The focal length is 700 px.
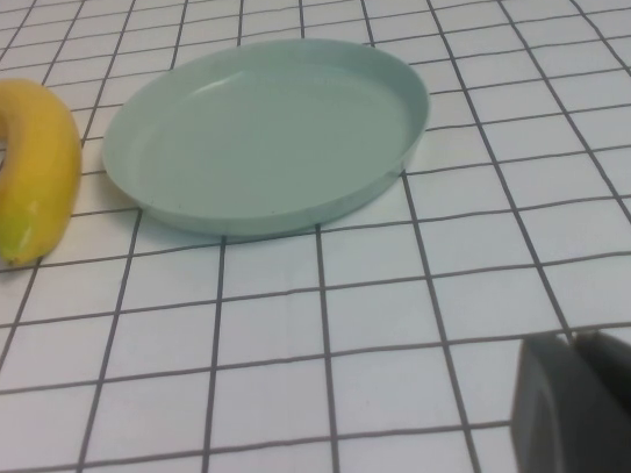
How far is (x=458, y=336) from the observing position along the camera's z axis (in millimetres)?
277

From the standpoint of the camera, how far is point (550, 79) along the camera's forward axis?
1.338 ft

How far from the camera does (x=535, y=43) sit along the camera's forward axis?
17.31 inches

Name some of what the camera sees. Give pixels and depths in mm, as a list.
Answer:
- banana (34, 165): 343 mm
- green plate (265, 133): 396 mm

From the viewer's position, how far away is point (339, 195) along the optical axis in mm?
323

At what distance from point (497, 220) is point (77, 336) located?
0.195 metres

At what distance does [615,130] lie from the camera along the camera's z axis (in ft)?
1.196

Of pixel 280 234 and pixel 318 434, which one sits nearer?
pixel 318 434

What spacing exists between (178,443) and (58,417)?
0.171 feet

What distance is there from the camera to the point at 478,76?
1.375ft

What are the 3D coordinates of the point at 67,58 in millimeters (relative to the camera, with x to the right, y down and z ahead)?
(-178, -128, 505)

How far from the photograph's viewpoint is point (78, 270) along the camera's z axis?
0.332 metres

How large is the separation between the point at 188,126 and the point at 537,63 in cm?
20.9

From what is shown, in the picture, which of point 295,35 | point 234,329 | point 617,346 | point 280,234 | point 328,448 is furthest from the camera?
point 295,35

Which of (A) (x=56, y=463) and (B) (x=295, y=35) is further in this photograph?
(B) (x=295, y=35)

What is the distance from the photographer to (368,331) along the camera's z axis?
283 mm

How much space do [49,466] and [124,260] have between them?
108 millimetres

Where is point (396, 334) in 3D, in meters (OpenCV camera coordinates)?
(0.033, 0.039, 0.281)
